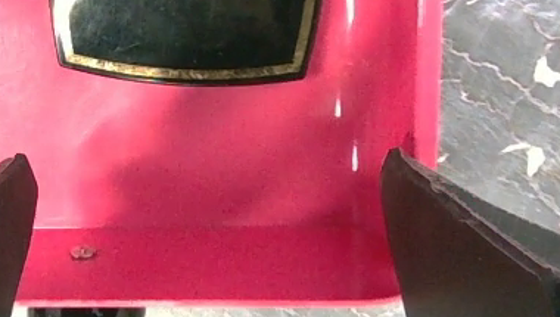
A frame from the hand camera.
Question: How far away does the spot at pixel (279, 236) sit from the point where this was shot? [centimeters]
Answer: ~18.1cm

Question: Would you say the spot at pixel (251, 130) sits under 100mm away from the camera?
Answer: No

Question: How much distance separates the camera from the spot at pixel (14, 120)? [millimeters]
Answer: ~179mm

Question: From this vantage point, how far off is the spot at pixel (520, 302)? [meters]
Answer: ~0.089m

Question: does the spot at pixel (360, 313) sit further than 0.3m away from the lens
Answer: No

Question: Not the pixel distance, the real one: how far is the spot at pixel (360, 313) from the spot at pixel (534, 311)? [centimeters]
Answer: ~11.7cm

